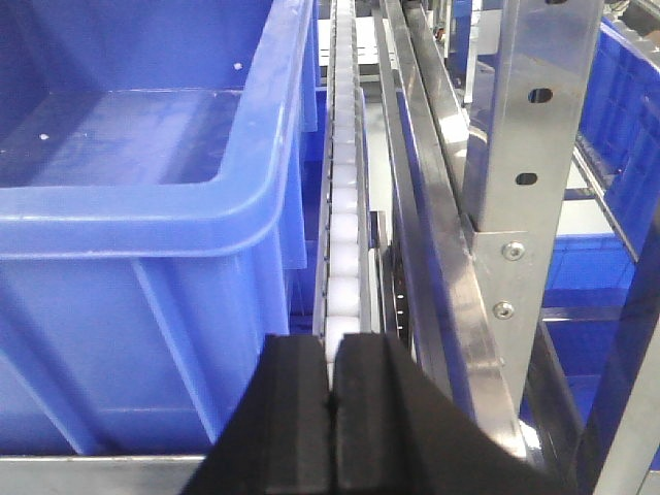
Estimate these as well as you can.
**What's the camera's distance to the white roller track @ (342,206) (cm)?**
38 centimetres

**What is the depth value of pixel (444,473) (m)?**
0.06 metres

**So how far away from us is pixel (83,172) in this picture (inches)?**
19 inches

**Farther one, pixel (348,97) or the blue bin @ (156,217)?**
pixel (348,97)

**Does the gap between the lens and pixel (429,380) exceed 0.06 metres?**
yes

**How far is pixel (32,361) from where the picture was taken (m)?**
0.22 metres

